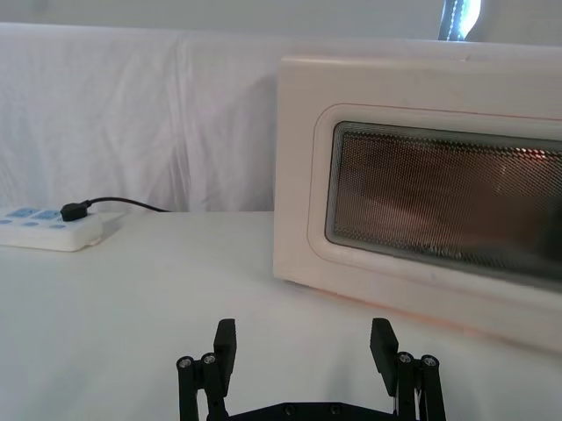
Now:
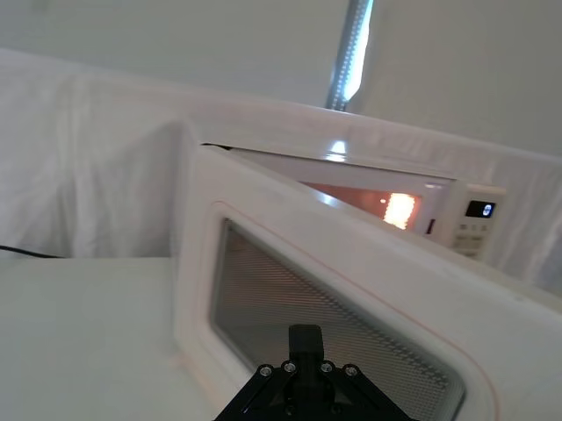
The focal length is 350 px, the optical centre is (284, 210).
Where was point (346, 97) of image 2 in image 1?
[462, 32]
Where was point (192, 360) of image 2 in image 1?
[291, 293]
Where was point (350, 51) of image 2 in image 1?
out of view
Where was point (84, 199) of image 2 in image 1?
[195, 159]
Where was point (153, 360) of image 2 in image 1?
[253, 292]
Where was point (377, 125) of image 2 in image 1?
[503, 48]
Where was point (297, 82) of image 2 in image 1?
[400, 22]
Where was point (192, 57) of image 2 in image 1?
[286, 15]
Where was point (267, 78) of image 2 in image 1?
[366, 24]
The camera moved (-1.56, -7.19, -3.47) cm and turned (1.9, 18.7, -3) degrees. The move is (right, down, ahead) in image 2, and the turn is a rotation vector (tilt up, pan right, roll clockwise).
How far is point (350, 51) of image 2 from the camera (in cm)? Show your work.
Match in image 1: out of view, so can't triangulate
Depth ≈ 94.0 cm
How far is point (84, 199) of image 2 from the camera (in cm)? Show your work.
Match in image 1: (195, 159)
Lens distortion: small
With the camera's turn undone = (195, 159) rotated by (-1.9, -18.7, 3) degrees = (61, 155)
Parallax in y = 155 − 199 = -44 px
Pixels from centre = 155 − 210 = -55 px
Depth = (focal length × move down − pixels from centre × move ahead) / parallax = (350 × (-7.19) − (-55) × (-3.47)) / (-44) = (-2516.5 − 190.85) / (-44) = -2707.35 / (-44) = 61.5 cm
